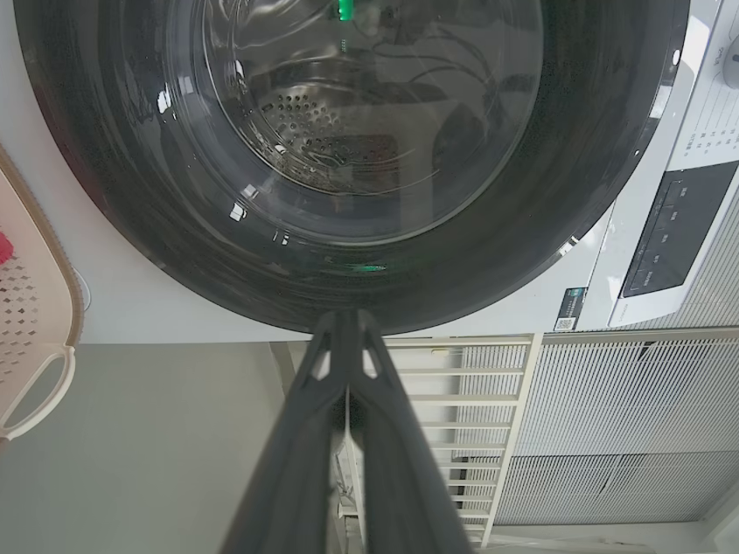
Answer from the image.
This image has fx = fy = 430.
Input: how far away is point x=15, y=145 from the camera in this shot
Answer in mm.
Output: About 381 millimetres
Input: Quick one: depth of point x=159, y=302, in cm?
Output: About 50.2 centimetres
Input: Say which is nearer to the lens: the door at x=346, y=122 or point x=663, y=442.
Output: The door at x=346, y=122
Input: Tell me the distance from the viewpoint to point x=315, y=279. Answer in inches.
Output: About 17.3 inches
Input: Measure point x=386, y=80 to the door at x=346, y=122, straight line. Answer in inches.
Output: About 2.1 inches
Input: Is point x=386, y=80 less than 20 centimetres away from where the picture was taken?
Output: No
